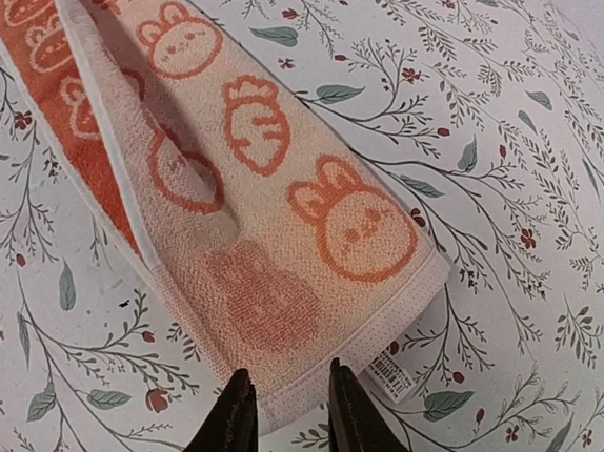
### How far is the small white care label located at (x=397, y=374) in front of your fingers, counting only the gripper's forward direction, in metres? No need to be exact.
0.05 metres

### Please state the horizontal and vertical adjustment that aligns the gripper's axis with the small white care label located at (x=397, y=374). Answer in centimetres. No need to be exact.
right by 6 centimetres and down by 7 centimetres

